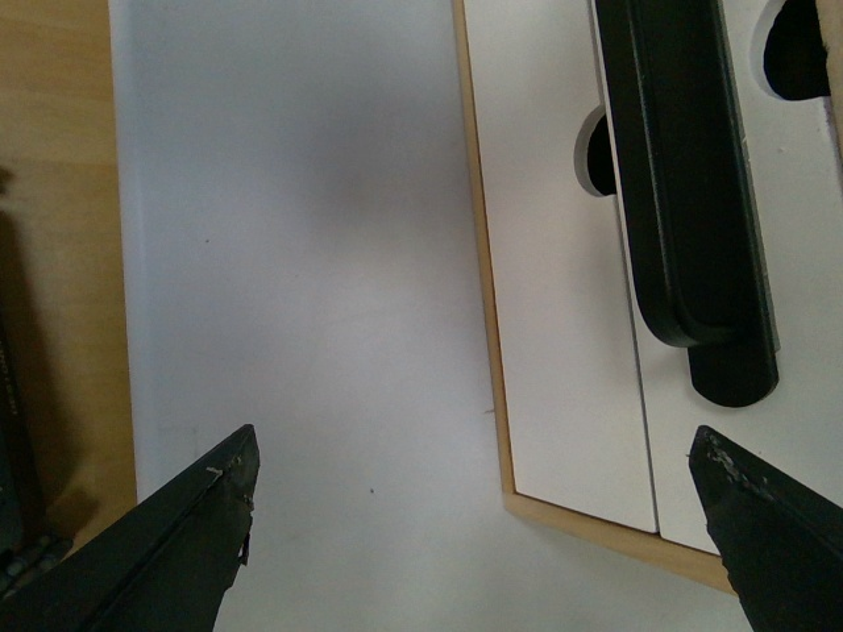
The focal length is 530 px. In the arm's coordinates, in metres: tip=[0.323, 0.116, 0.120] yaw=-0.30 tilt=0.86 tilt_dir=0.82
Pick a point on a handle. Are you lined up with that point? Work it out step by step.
Handle: at (686, 184)
Going straight down, the gripper lands at: (268, 439)
Gap right in the image: about 0.089 m
Gap up in the image: about 0.081 m
Image right, in the arm's axes = (cos(yaw), sin(yaw)) = (cos(-0.30), sin(-0.30)) = (0.955, -0.296)
Image up, in the arm's axes = (-sin(yaw), cos(yaw)) = (0.296, 0.955)
Move = gap right * image right + gap up * image up = 0.089 * (0.955, -0.296) + 0.081 * (0.296, 0.955) = (0.109, 0.051) m
Goal = tip + move = (0.323, 0.116) + (0.109, 0.051) = (0.432, 0.167) m
Distance to move = sqrt(0.109^2 + 0.051^2) = 0.120 m
Lined up (within 0.02 m)? 0.120 >= 0.02, so no
